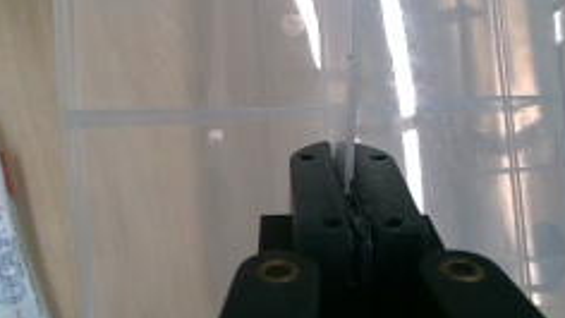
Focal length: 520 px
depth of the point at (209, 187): 29.1 cm
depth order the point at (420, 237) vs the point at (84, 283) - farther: the point at (84, 283)
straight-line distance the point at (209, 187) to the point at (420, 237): 22.1 cm
